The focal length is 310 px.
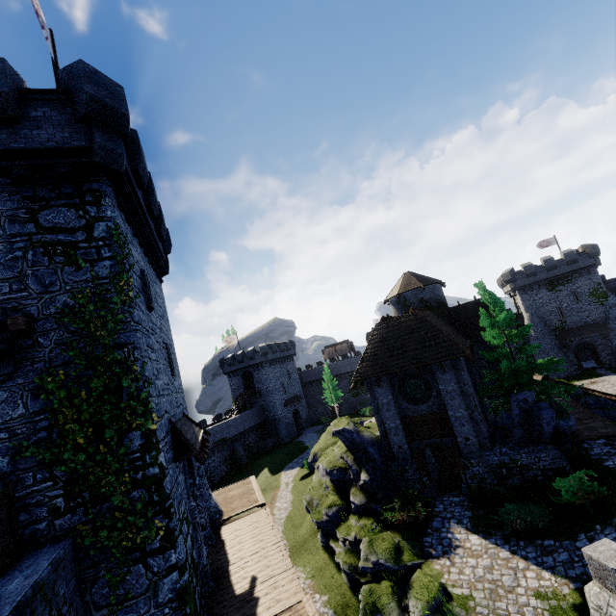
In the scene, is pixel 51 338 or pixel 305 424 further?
pixel 305 424

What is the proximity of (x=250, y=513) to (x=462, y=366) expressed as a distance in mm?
13795

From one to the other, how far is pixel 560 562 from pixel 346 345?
53.5m

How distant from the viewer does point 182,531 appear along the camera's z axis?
8.97m

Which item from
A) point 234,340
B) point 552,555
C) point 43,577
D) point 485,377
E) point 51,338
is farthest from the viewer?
point 234,340

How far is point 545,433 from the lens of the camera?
15.4 meters

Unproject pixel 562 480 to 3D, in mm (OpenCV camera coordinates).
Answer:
(11088, 7524, 13414)

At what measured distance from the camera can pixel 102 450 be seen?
7.99 m

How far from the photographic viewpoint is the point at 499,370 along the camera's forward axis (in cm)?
1909

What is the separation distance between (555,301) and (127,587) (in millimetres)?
56476

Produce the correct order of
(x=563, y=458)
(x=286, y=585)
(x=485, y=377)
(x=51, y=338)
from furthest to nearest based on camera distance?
(x=485, y=377), (x=563, y=458), (x=286, y=585), (x=51, y=338)

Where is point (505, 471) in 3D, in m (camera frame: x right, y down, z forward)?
(10.31, 8.50, 16.05)

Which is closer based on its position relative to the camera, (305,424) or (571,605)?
(571,605)

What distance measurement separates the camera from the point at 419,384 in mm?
18938

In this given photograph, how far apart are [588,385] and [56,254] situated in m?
50.6

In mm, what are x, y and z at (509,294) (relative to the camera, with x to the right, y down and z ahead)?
(35374, -2448, 54031)

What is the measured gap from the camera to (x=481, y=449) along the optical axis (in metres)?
17.0

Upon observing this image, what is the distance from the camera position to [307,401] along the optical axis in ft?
221

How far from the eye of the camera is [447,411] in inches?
702

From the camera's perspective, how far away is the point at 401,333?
19.9 metres

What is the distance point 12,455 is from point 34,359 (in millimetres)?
2300

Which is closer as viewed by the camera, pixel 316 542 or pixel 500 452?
pixel 500 452

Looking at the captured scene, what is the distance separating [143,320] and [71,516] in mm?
5518
